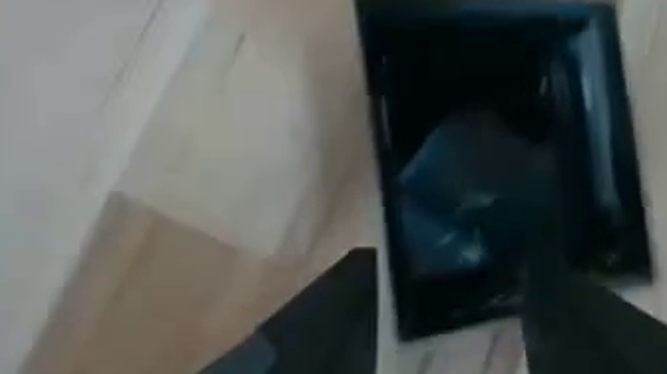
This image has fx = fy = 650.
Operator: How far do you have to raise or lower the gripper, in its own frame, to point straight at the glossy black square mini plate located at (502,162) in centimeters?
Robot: Aligning the fingers with the glossy black square mini plate located at (502,162), as seen in the wrist camera, takes a vertical move of 1.3 cm up.
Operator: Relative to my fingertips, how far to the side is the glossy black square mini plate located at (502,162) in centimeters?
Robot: With respect to the gripper tips, the lateral displacement of the glossy black square mini plate located at (502,162) is 1.0 cm right.
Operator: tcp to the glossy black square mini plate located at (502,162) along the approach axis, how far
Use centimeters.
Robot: Depth-wise, along the approach, the glossy black square mini plate located at (502,162) lies in front of the fingers by 2.5 cm.
